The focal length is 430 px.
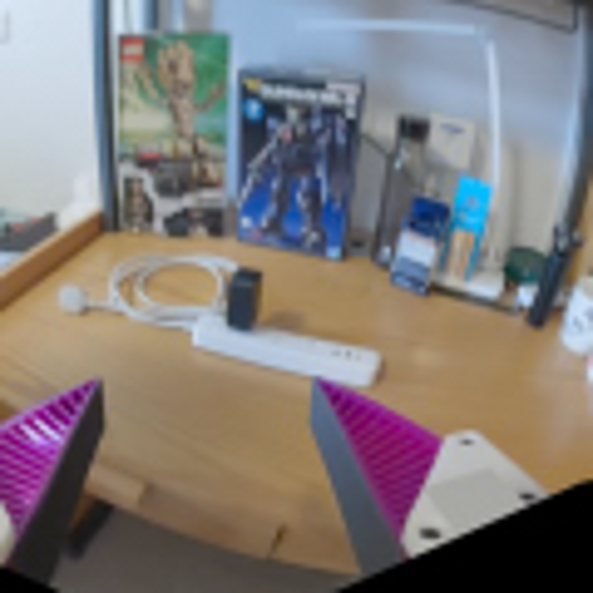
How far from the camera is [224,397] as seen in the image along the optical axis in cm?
46.6

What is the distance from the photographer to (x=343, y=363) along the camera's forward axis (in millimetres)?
497

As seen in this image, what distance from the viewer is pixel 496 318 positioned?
0.638 m

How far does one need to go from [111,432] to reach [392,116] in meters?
0.692

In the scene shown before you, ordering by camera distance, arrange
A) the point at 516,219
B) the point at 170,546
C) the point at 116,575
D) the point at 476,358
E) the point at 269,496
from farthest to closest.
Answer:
1. the point at 170,546
2. the point at 116,575
3. the point at 516,219
4. the point at 476,358
5. the point at 269,496

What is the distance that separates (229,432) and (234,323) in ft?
0.467

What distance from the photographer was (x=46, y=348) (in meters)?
0.478

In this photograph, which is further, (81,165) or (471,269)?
(81,165)

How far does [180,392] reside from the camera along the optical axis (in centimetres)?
46.3

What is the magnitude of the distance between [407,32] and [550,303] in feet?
1.715

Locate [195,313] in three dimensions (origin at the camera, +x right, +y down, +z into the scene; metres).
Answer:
(-0.135, 0.025, 0.577)

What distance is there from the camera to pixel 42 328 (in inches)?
19.90

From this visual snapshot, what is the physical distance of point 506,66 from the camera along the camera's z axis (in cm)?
64.7

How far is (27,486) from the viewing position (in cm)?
8.0

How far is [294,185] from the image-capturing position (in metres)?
0.677

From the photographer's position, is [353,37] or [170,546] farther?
[170,546]

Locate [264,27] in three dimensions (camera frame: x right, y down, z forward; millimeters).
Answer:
(-40, -498, 698)

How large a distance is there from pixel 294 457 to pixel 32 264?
1.575 ft

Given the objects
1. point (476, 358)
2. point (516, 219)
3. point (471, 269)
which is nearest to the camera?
point (476, 358)

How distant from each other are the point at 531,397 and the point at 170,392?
454mm

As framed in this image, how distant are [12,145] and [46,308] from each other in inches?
29.85

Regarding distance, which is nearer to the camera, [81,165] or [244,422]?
[244,422]

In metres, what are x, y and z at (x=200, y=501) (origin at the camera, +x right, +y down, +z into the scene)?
(-0.076, 0.193, 0.361)
